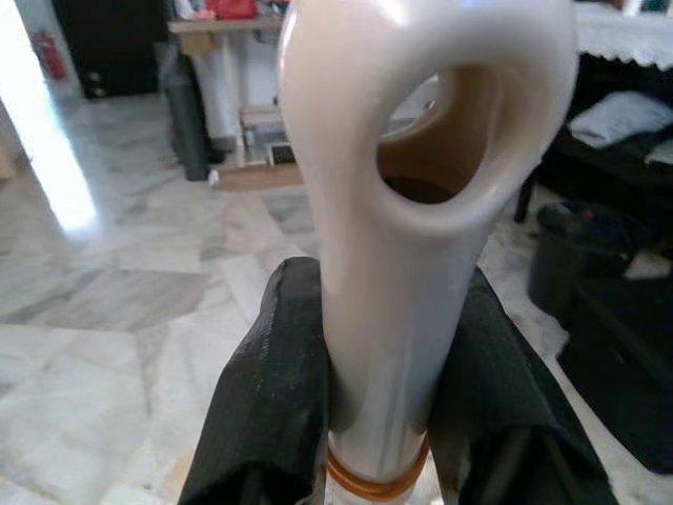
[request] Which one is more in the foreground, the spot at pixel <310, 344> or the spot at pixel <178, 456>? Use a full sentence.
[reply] Of the spot at pixel <310, 344> and the spot at pixel <178, 456>, the shallower in depth is the spot at pixel <310, 344>.
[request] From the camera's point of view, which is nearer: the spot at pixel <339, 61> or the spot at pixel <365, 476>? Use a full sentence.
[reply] When the spot at pixel <339, 61> and the spot at pixel <365, 476> are compared by distance to the camera, the closer is the spot at pixel <339, 61>.
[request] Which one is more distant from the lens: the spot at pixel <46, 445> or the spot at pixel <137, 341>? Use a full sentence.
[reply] Of the spot at pixel <46, 445> and the spot at pixel <137, 341>, the one with the larger depth is the spot at pixel <137, 341>.
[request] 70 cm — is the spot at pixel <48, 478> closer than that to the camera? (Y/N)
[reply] N
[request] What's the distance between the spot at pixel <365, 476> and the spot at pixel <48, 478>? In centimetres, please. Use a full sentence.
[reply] The actual distance between the spot at pixel <365, 476> and the spot at pixel <48, 478> is close to 112.2 cm.
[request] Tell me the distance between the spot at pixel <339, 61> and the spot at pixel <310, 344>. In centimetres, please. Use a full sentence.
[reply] As the crow flies, the spot at pixel <339, 61> to the spot at pixel <310, 344> is 4.1 cm.
